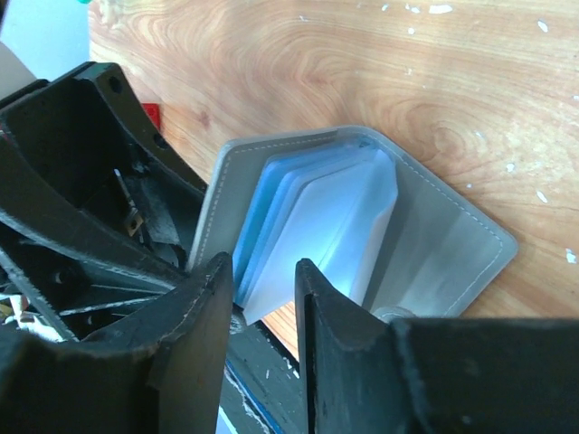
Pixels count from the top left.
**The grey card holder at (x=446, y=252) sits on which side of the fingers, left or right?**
Right.

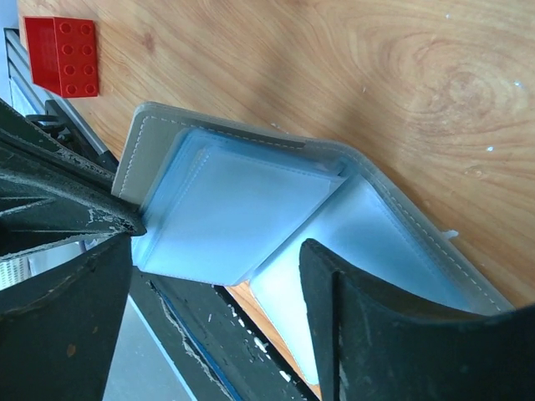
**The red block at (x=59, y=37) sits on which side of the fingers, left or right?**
Left.

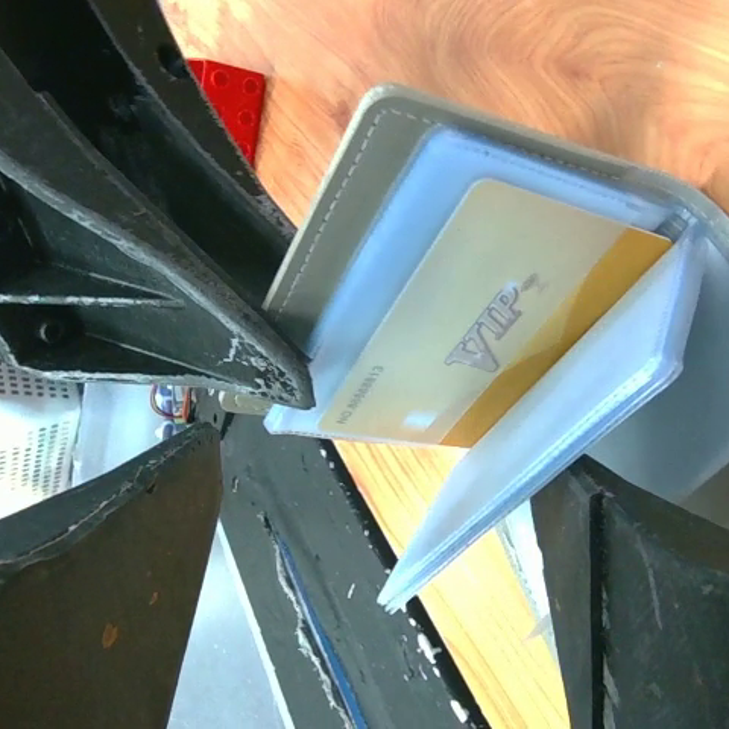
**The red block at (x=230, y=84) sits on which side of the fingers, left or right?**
Left.

